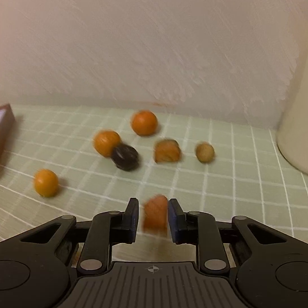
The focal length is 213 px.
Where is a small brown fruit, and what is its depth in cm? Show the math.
Position in the image: (204, 151)
Edge pixels: (200, 143), (210, 162)
Apparent size = sqrt((210 - 200)^2 + (162 - 143)^2) = 21 px
Actual size ≈ 3.0 cm
Distance = focal length * actual size / apparent size = 213 * 3.0 / 21 = 30.4 cm
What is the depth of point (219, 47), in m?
0.316
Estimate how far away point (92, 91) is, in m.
0.436
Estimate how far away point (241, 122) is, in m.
0.387
